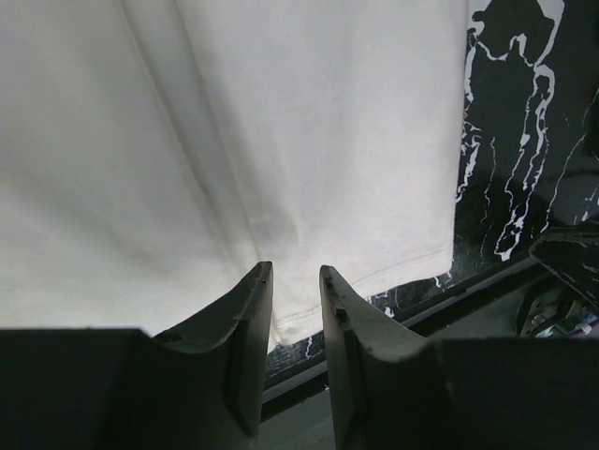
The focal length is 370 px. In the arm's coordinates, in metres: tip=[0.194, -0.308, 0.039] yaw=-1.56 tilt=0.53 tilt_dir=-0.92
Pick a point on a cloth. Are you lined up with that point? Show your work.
Cloth: pixel (188, 141)
Spot straight below the gripper: (271, 240)
Error right in the image ≈ -0.030 m
Error up in the image ≈ 0.050 m
Image right, in the arm's axes = (cos(yaw), sin(yaw)) = (cos(-1.56), sin(-1.56)) = (0.011, -1.000)
Image up, in the arm's axes = (-sin(yaw), cos(yaw)) = (1.000, 0.011)
Move = error right * image right + error up * image up = -0.030 * (0.011, -1.000) + 0.050 * (1.000, 0.011) = (0.050, 0.031) m
New position = tip + move = (0.194, -0.308) + (0.050, 0.031) = (0.244, -0.277) m
Length of the move = sqrt(0.050^2 + 0.031^2) = 0.059 m
Lined up (within 0.02 m)? 0.059 >= 0.02, so no
